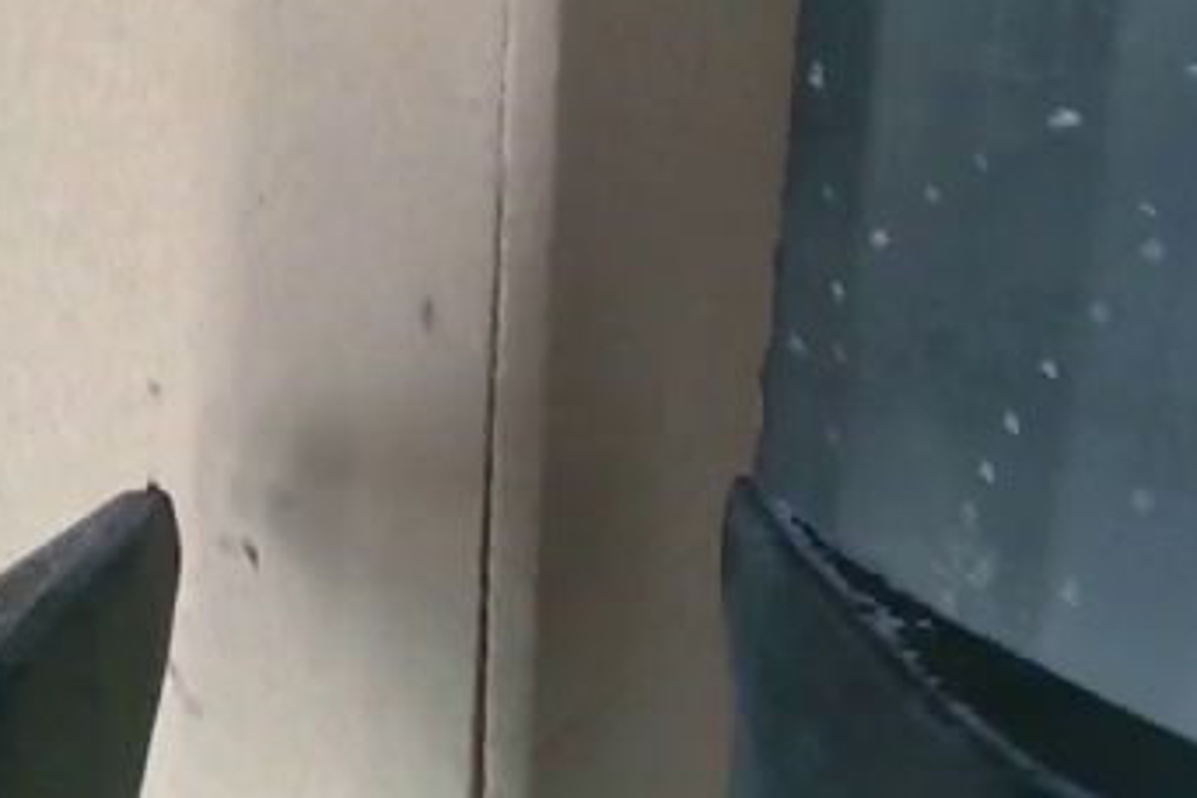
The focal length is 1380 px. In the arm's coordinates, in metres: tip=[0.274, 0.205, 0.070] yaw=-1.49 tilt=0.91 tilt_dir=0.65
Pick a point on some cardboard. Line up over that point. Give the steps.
Cardboard: at (246, 96)
Where the gripper would land: (448, 519)
Gap right in the picture: about -0.020 m
Gap up in the picture: about 0.045 m
Picture right, in the arm's axes = (cos(yaw), sin(yaw)) = (cos(-1.49), sin(-1.49)) = (0.081, -0.997)
Picture up, in the arm's axes = (-sin(yaw), cos(yaw)) = (0.997, 0.081)
Move = gap right * picture right + gap up * picture up = -0.020 * (0.081, -0.997) + 0.045 * (0.997, 0.081) = (0.043, 0.024) m
New position = tip + move = (0.274, 0.205) + (0.043, 0.024) = (0.317, 0.229) m
Distance to move = sqrt(0.043^2 + 0.024^2) = 0.049 m
Lined up before the move (within 0.02 m)? 0.049 >= 0.02, so no
